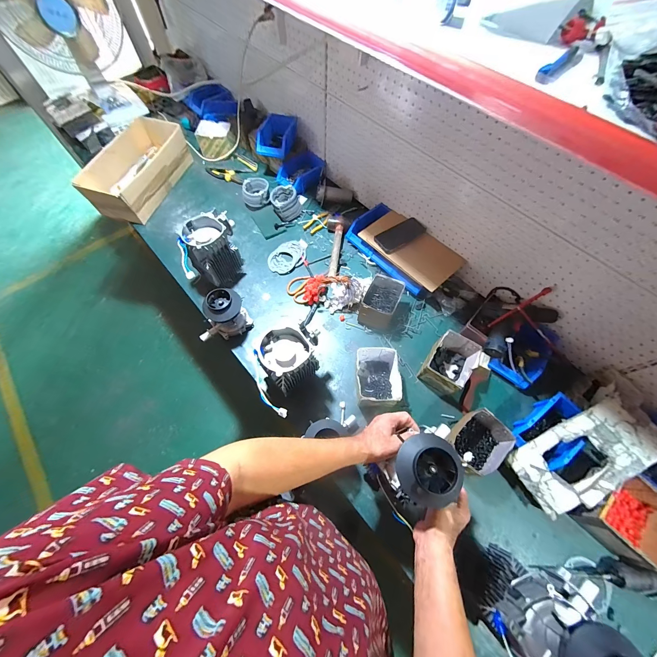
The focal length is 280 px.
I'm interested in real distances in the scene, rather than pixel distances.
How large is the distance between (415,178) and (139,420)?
1667 millimetres

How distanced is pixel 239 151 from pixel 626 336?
155.8 cm

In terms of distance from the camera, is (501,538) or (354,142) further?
(354,142)

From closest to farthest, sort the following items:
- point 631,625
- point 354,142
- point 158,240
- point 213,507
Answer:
point 213,507
point 631,625
point 354,142
point 158,240

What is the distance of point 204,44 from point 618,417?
91.64 inches

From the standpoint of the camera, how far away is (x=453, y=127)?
70.7 centimetres

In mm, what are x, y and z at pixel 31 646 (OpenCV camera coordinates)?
(-123, 131, 116)

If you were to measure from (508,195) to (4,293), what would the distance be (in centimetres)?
264.3

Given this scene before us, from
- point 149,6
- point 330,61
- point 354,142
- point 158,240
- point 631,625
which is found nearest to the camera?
point 631,625

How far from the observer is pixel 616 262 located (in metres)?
0.616

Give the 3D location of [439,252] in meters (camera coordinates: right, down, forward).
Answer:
(0.364, -0.249, 0.918)

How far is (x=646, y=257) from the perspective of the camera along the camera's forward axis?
0.573 m

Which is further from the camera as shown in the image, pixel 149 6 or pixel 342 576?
pixel 149 6

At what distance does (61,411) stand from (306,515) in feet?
5.743

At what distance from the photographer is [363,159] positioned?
1.005m

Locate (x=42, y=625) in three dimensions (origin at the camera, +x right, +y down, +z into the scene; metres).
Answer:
(-0.123, 0.128, 0.121)

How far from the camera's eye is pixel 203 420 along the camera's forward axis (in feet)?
4.915

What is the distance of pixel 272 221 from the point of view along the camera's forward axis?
1090 mm

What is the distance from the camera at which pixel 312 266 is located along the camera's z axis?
3.322 ft

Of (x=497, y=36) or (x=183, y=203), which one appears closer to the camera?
(x=497, y=36)

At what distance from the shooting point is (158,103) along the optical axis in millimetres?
1466

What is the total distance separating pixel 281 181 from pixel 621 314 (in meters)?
1.179

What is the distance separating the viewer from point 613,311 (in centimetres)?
68.0
